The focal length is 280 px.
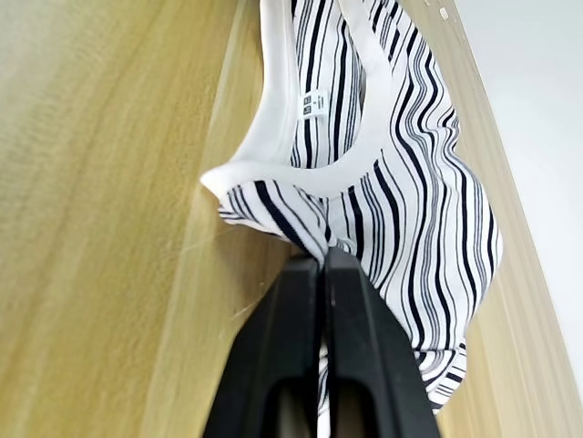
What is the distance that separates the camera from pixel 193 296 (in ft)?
0.322

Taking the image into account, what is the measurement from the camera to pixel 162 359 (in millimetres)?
89

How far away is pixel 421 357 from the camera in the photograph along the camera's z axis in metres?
0.146

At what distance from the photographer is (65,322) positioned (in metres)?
0.076

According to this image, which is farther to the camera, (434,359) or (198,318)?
(434,359)

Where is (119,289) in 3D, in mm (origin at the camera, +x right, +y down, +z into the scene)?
(-56, 17, 87)

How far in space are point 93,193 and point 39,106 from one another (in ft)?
0.100

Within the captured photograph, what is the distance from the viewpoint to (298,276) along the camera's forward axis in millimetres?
73

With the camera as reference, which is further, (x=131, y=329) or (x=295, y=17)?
(x=295, y=17)

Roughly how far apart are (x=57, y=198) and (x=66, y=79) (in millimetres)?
42

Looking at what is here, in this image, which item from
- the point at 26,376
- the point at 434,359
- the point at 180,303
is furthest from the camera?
the point at 434,359

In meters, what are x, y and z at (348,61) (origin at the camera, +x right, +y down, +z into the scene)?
(0.033, -0.113, 0.182)

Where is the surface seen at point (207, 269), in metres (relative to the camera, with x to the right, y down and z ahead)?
(-0.034, 0.013, 0.103)

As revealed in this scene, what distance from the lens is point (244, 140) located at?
0.441ft

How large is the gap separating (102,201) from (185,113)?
51mm

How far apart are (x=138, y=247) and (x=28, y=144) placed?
42 millimetres

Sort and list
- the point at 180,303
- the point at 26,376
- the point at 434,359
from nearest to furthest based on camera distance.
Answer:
the point at 26,376 → the point at 180,303 → the point at 434,359

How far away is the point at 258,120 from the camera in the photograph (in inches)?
5.64

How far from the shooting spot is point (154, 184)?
99mm

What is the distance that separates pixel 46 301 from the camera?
0.075 m

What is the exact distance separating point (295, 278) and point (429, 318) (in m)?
0.120

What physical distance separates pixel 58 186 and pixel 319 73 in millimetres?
149

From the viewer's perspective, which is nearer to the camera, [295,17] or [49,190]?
[49,190]
